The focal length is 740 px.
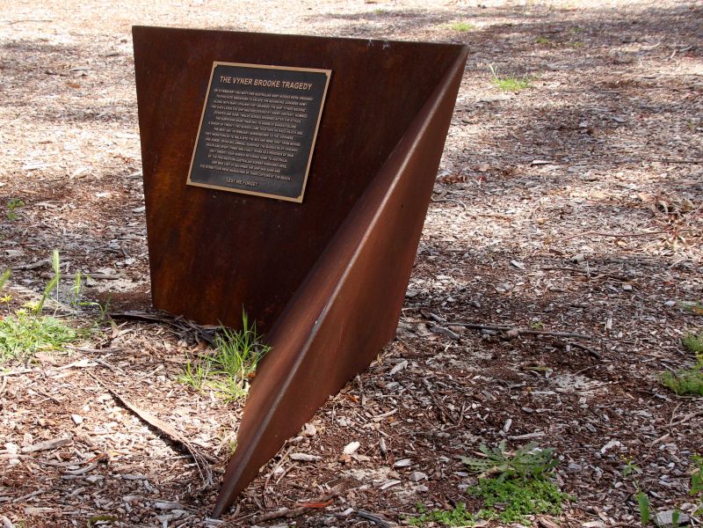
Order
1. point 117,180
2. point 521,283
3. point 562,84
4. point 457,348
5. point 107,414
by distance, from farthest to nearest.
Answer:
point 562,84, point 117,180, point 521,283, point 457,348, point 107,414

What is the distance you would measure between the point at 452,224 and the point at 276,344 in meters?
2.13

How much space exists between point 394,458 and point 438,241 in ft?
7.01

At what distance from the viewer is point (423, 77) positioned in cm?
293

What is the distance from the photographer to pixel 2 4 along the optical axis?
444 inches

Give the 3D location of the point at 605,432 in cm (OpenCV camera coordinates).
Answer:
(93, 62, 274)

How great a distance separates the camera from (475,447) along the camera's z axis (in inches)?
105

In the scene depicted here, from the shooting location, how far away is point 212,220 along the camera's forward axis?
3373mm

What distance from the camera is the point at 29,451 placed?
2555 mm

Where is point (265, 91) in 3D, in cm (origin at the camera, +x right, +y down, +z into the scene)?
(-37, -75, 324)

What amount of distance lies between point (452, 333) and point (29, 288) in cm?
210

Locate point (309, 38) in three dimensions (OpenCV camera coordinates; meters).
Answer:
(-0.18, -0.97, 3.18)

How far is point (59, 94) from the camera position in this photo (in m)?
7.41

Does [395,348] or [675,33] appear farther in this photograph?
[675,33]

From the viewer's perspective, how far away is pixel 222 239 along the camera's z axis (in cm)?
336

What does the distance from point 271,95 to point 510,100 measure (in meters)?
4.34

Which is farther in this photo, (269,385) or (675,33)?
(675,33)

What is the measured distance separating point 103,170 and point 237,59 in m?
2.66

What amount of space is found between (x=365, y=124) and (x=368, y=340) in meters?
0.89

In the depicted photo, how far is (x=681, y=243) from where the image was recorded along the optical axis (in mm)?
4309

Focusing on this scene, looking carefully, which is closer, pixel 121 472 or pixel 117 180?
pixel 121 472

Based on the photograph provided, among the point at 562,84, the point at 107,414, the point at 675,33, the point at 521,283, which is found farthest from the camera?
the point at 675,33

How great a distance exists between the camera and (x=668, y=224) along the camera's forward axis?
4535mm
